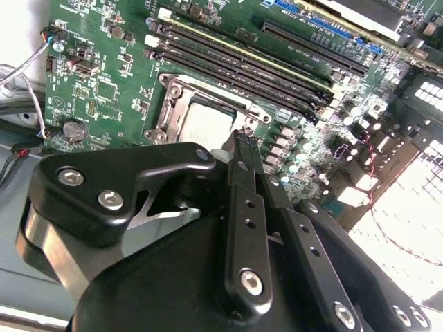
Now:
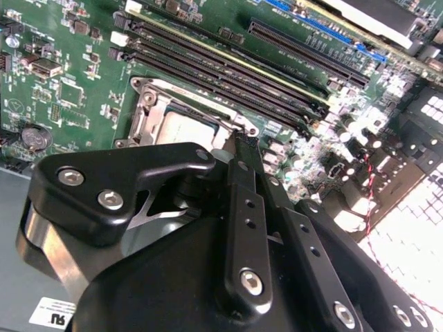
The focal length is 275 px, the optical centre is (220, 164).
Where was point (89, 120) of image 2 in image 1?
[122, 113]
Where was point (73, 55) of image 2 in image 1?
[109, 56]
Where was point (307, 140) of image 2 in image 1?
[315, 125]
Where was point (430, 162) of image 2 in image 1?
[424, 140]
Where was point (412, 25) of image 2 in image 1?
[398, 21]
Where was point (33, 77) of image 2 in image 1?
[74, 76]
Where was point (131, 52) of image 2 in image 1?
[160, 52]
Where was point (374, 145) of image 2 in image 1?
[374, 127]
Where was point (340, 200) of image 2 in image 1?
[345, 178]
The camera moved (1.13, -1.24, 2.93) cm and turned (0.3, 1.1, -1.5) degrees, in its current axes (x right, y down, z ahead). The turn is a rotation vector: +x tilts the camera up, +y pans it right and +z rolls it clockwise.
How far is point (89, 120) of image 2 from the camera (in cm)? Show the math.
Match in image 1: (122, 113)
Lens distortion: small
Corrected for the turn = (122, 113) rotated by (-0.3, -1.1, 1.5) degrees = (117, 112)
Parallax in x = 117 - 89 = 28 px
Pixels from centre = 117 - 220 = -103 px
Depth = (focal length * move right - pixels from centre * move ahead) / parallax = (275 * 1.13 - (-103) * 2.93) / 28 = (310.75 - (-301.79)) / 28 = 612.54 / 28 = 21.9 cm
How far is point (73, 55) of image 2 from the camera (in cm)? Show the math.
Match in image 1: (109, 56)
Lens distortion: small
Corrected for the turn = (109, 56) rotated by (-0.3, -1.1, 1.5) degrees = (106, 54)
Parallax in x = 106 - 73 = 33 px
Pixels from centre = 106 - 220 = -114 px
Depth = (focal length * move right - pixels from centre * move ahead) / parallax = (275 * 1.13 - (-114) * 2.93) / 33 = (310.75 - (-334.02)) / 33 = 644.77 / 33 = 19.5 cm
